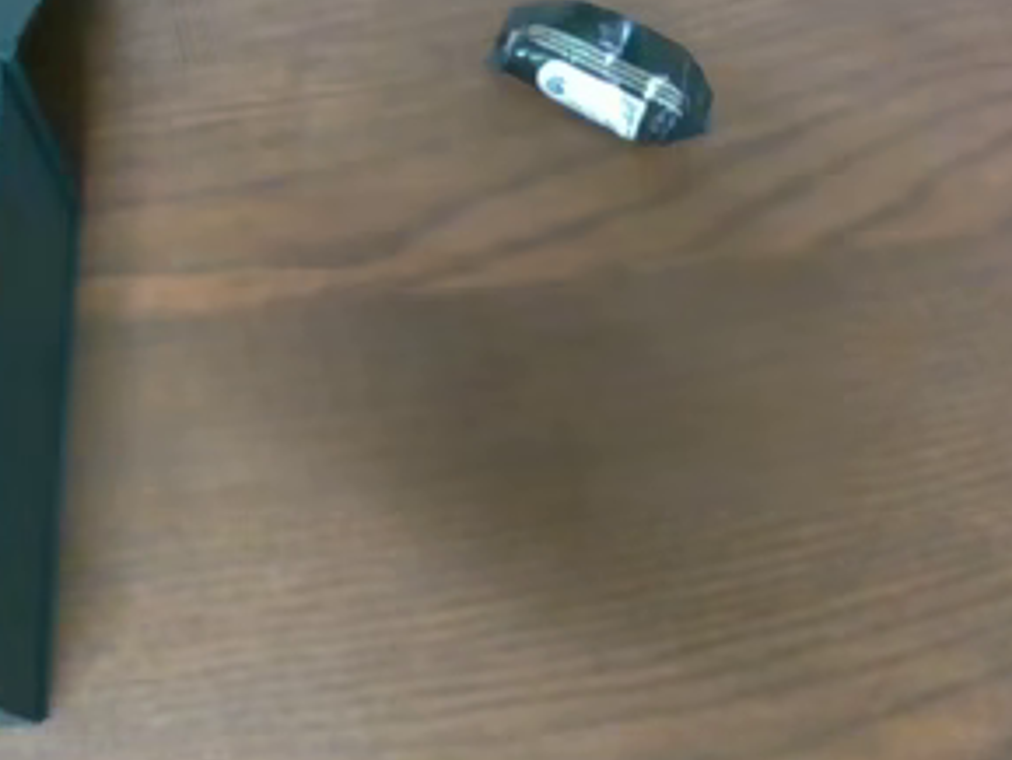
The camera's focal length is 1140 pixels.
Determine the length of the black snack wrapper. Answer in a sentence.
Lengthwise, the black snack wrapper comes in at around 3.1 inches.
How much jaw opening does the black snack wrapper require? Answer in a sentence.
To fit around the black snack wrapper, the fingers should spread 1.4 inches.
